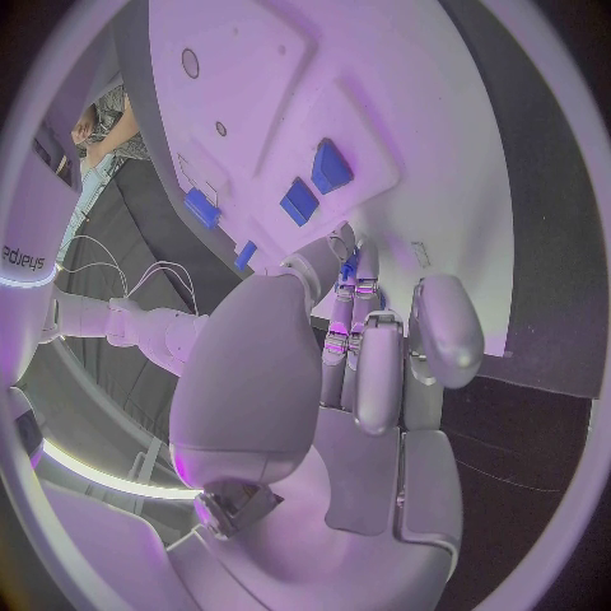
[request] Distance, the surface at (455, 262) to the surface at (429, 163)? Report lengths in centimeters. Round it.
[reply] 6
[request] How far from the camera would you say the surface at (429, 163) is? Report lengths in centimeters. Round it.
[reply] 6
[request] Along the viewing direction, how far away is the surface at (178, 232)? Report lengths in centimeters. Round it.
[reply] 77
[request] Let me check the distance from the surface at (415, 159) to the surface at (259, 191). Report lengths in centimeters. Round it.
[reply] 14
[request] Which is farther out, the surface at (367, 136) or the surface at (259, 191)?
[reply] surface at (259, 191)
[request] At what distance from the camera does the surface at (415, 159) appear? Report lengths in centimeters. Round it.
[reply] 6
